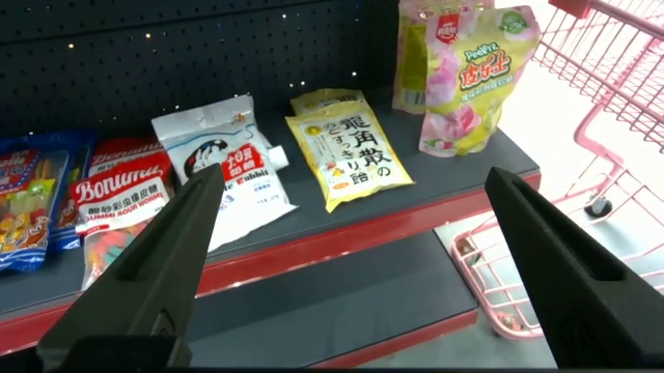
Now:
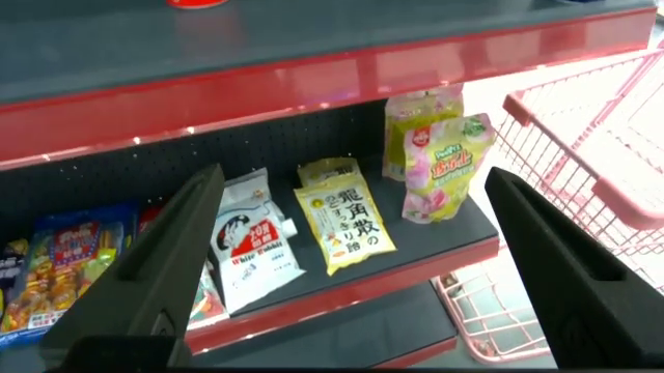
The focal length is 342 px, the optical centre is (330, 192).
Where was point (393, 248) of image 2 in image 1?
[409, 181]
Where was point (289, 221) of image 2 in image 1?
[279, 148]
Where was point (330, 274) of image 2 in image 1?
[330, 210]
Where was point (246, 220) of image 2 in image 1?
[223, 145]
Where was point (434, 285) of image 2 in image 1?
[449, 252]
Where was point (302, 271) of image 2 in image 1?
[293, 207]
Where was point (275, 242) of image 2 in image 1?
[259, 171]
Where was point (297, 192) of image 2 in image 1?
[289, 119]
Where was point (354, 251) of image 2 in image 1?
[360, 182]
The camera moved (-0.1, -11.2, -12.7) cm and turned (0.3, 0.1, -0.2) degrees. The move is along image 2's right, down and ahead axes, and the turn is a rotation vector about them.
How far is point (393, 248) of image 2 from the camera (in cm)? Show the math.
Match in image 1: (409, 181)
Lens distortion: small
Without the rotation = (409, 181) rotated by (-0.3, -0.1, 0.2) degrees = (408, 183)
Parallax in y = 183 − 248 = -65 px
Pixels from centre = 183 − 192 = -9 px
Depth = (focal length × move down − pixels from centre × move ahead) ÷ parallax = (342 × (-11.2) − (-9) × (-12.7)) ÷ (-65) = (-3830.4 − 114.3) ÷ (-65) = -3944.7 ÷ (-65) = 60.7 cm
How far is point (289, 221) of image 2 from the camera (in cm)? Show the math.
Match in image 1: (279, 148)
Lens distortion: small
Without the rotation = (279, 148) rotated by (-0.3, -0.1, 0.2) degrees = (279, 150)
Parallax in y = 150 − 221 = -71 px
Pixels from centre = 150 − 192 = -42 px
Depth = (focal length × move down − pixels from centre × move ahead) ÷ parallax = (342 × (-11.2) − (-42) × (-12.7)) ÷ (-71) = (-3830.4 − 533.4) ÷ (-71) = -4363.8 ÷ (-71) = 61.5 cm
